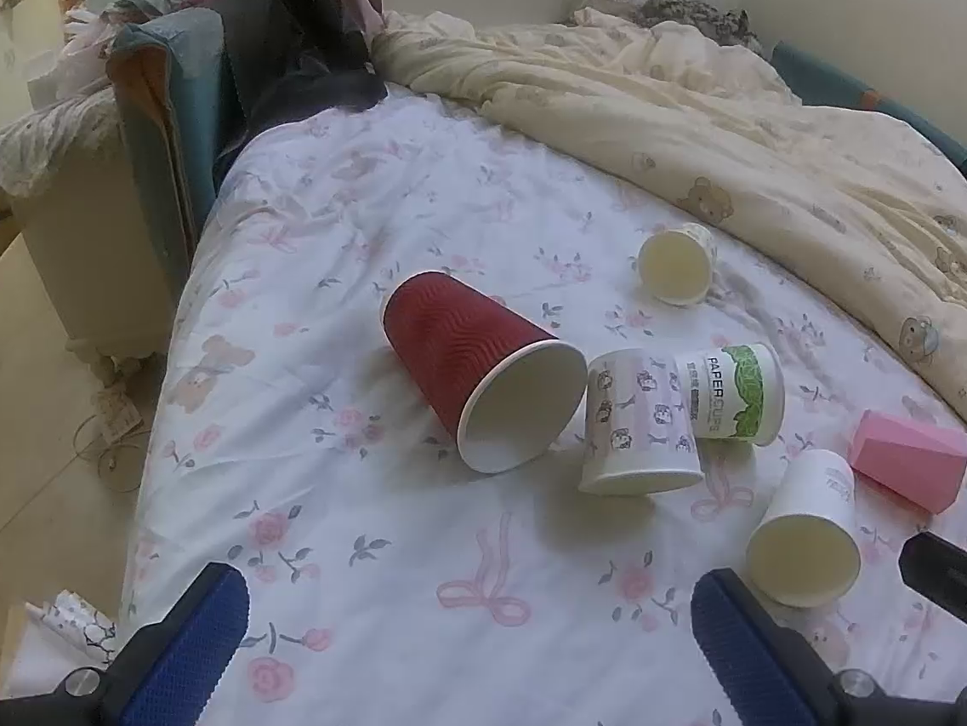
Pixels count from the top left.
Would it be wrong to say the pink block at column 916, row 460 is in the right half of the picture?
Answer: no
Swinging the camera to the left, is the white paper cup at column 803, row 548 lost from view earlier or later than the middle of the current shot?
Answer: earlier
Which half of the photo should I crop off to remove the pink block at column 916, row 460, left or right?
Answer: right
Suppose the image were accidentally flipped horizontally. Would the white paper cup at column 803, row 548 then show up to the left or right of the red cup at column 505, row 386?
Answer: left
